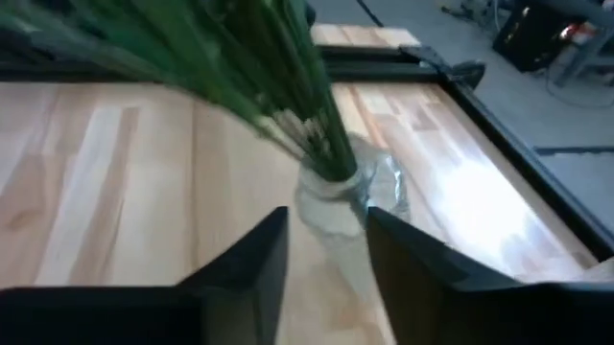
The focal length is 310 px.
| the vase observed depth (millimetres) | 133 |
